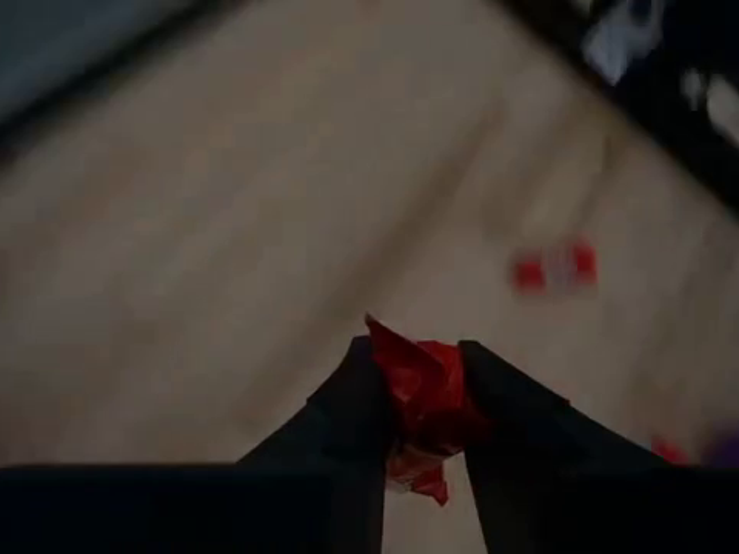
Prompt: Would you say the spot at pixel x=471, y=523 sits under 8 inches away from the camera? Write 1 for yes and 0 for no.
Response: 0

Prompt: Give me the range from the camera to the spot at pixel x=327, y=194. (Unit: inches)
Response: Approx. 17.1 inches.

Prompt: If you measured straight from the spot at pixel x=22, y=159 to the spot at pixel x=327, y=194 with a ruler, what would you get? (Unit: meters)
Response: Approx. 0.228 meters.

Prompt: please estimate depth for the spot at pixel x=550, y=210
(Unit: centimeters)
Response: Approx. 50.3 centimeters.

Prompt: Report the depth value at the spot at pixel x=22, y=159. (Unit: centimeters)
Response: Approx. 37.1 centimeters.

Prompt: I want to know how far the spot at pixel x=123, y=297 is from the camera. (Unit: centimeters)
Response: Approx. 36.0 centimeters.

